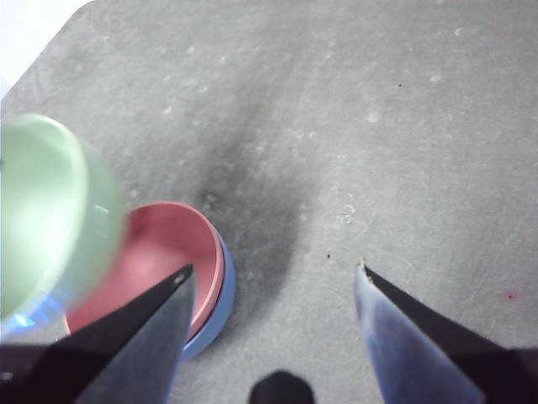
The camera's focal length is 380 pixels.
Q: How far is the green bowl located at <62, 212> from where the fingertips are, in centimeters?
A: 26.3 centimetres
Q: Estimate how much forward motion is left before the fingertips come level with the red bowl located at <171, 236>. [centimeters]
A: 23.6 centimetres
Q: How far would my fingertips travel in a straight line to get to the blue bowl located at <208, 332>, in centimeters?
A: 21.4 centimetres
